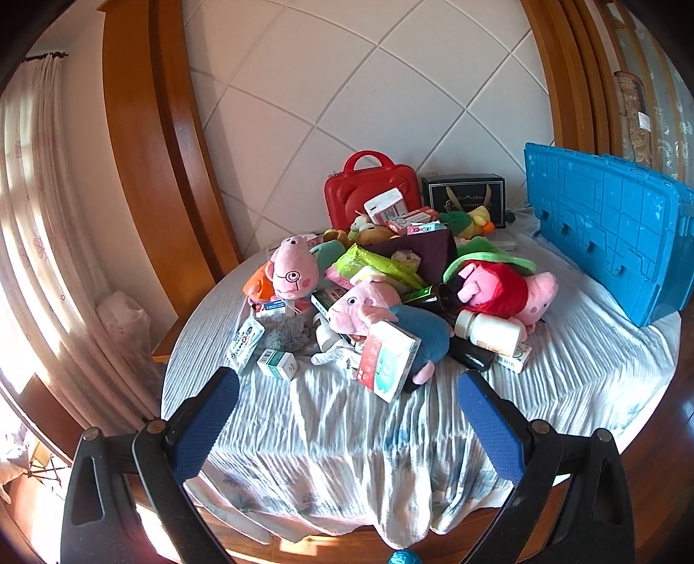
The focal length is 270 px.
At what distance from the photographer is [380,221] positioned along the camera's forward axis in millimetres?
592

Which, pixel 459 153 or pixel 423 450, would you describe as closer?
pixel 423 450

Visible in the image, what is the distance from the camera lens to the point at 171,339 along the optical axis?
953 mm

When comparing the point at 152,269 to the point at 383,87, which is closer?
the point at 383,87

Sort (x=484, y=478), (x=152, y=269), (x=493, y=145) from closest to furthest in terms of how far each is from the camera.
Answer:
1. (x=484, y=478)
2. (x=493, y=145)
3. (x=152, y=269)

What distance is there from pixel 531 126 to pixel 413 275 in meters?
1.036

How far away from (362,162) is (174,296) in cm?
98.3

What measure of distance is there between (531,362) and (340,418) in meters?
0.314

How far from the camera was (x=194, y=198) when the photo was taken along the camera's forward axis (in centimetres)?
84.9

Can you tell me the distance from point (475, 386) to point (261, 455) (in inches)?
13.59

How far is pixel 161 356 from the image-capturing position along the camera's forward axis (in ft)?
2.816

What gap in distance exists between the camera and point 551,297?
35.2 cm

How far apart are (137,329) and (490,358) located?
4.759 ft

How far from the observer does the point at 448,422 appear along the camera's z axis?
12.01 inches

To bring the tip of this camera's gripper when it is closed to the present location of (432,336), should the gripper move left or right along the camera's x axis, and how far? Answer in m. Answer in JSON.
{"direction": "right", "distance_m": 0.121}

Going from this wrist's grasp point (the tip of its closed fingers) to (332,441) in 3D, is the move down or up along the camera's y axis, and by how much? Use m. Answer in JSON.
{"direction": "down", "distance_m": 0.166}

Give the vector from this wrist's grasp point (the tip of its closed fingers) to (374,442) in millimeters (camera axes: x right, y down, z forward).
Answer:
(37, 161, 179)

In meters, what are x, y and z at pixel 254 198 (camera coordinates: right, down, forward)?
(-0.366, -0.381, 0.973)

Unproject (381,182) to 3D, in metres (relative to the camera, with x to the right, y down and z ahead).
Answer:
(0.105, -0.328, 0.736)

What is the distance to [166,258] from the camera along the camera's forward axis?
3.036ft

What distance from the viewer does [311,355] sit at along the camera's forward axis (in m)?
0.465

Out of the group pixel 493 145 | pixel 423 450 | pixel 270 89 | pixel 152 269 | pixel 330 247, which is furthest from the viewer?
pixel 152 269

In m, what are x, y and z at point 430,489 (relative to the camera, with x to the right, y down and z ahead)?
(0.129, 0.298, 0.309)

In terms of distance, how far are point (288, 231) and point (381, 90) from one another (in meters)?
0.676

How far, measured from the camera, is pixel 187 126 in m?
0.703

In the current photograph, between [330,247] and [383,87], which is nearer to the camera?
[330,247]

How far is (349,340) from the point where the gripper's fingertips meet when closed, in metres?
0.307
